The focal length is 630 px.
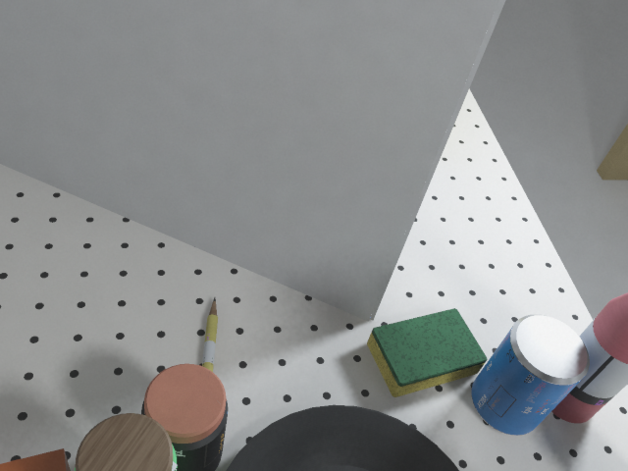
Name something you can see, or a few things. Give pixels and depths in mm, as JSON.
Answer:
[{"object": "can", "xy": [529, 374], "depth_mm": 550}, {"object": "marker", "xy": [210, 338], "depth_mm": 627}, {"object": "sponge", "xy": [425, 351], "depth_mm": 637}, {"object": "jar", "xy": [189, 414], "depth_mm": 474}]

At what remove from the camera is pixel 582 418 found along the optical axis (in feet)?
2.086

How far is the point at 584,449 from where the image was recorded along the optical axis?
62.5 cm

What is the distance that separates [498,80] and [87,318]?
8.106 feet

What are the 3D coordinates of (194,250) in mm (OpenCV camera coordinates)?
(-136, 17, 713)

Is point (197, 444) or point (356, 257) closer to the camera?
point (197, 444)

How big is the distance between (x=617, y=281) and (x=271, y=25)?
1867 mm

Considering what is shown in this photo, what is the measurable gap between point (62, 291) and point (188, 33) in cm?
30.1

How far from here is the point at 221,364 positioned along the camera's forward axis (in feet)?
2.038

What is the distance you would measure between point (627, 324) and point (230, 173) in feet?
1.271

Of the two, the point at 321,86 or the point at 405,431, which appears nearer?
the point at 321,86

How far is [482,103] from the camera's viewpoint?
102.22 inches

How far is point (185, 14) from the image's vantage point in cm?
51.3

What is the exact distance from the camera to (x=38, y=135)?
0.689 metres

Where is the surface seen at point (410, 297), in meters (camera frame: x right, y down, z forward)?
(0.111, 0.072, 0.719)

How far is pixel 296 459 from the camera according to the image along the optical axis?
0.560m

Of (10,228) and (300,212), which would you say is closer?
(300,212)

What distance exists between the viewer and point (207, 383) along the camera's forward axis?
49.3 cm
